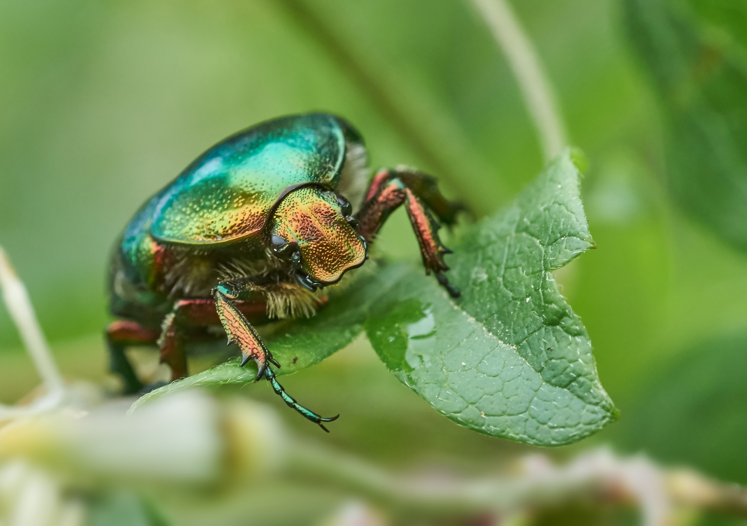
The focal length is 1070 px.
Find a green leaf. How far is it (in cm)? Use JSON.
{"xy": [474, 333], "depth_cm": 3.7}
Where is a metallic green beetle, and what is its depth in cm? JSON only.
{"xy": [258, 242], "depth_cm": 4.2}
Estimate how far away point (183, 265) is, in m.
0.043
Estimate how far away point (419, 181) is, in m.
0.045
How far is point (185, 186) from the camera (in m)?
0.042
